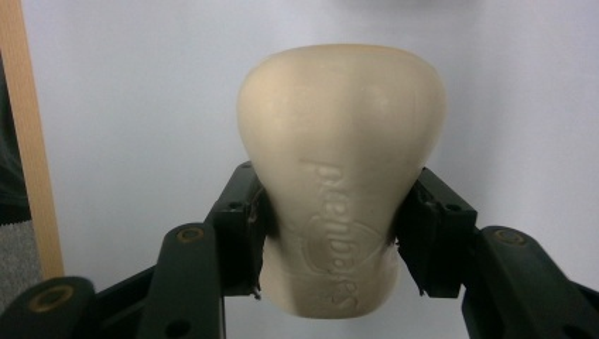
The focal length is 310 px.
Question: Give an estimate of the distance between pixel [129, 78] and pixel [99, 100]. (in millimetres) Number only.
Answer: 23

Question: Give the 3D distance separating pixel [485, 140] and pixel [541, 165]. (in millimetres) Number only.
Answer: 43

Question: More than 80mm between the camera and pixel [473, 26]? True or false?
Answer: True

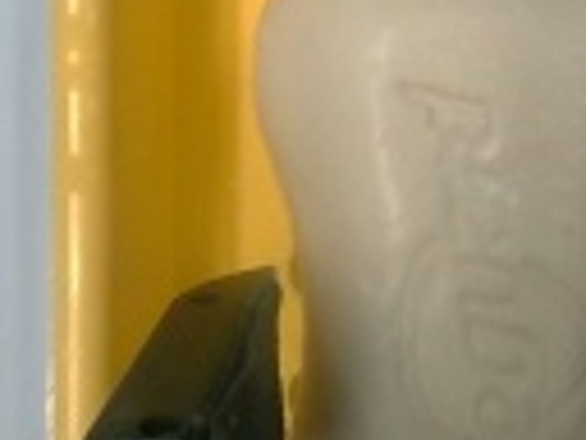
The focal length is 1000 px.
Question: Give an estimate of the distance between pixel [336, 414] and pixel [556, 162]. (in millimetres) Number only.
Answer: 30

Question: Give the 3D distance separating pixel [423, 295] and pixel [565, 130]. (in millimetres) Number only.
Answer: 19

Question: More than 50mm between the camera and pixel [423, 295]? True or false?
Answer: True

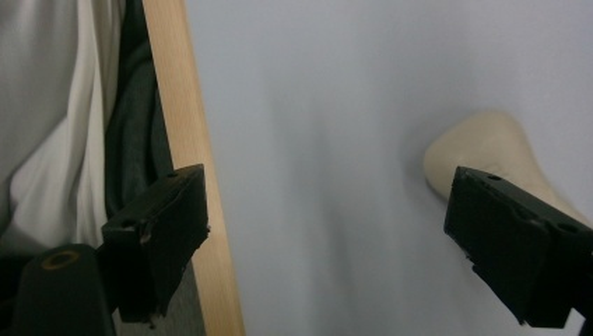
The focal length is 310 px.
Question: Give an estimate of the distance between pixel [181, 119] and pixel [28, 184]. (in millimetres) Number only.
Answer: 147

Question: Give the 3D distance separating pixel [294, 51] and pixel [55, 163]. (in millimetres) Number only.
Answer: 197

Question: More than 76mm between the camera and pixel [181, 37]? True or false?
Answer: True

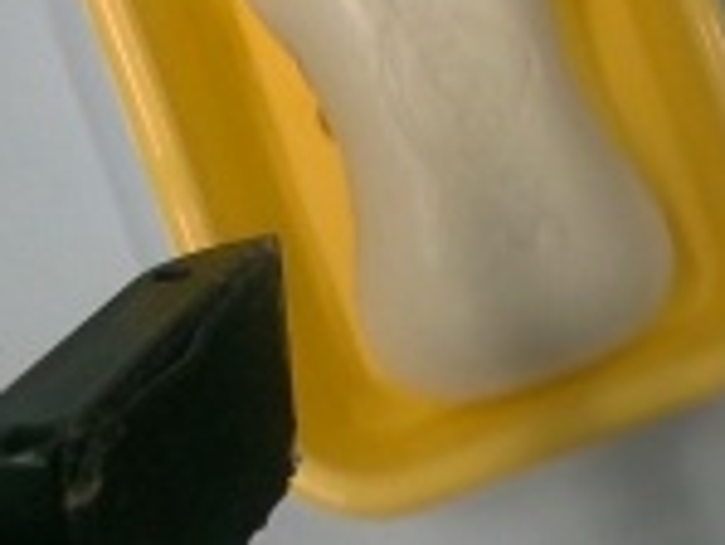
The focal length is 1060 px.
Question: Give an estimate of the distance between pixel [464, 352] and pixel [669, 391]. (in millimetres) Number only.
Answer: 32

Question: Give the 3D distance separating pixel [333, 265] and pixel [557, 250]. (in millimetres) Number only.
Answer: 44

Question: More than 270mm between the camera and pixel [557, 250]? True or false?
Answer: False

